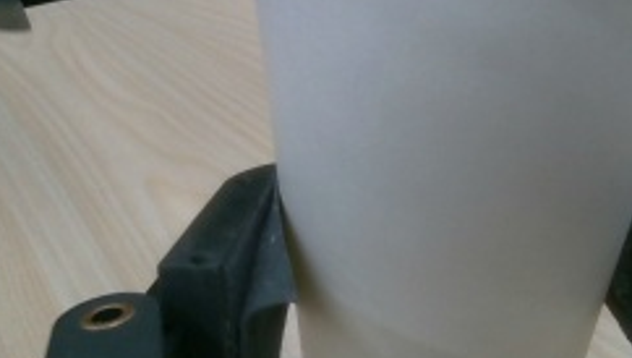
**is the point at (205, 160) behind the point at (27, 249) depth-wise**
Yes

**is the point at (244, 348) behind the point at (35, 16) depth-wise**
No

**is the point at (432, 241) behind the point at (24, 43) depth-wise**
No

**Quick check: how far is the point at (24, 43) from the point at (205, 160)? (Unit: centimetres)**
19.8 cm or so.

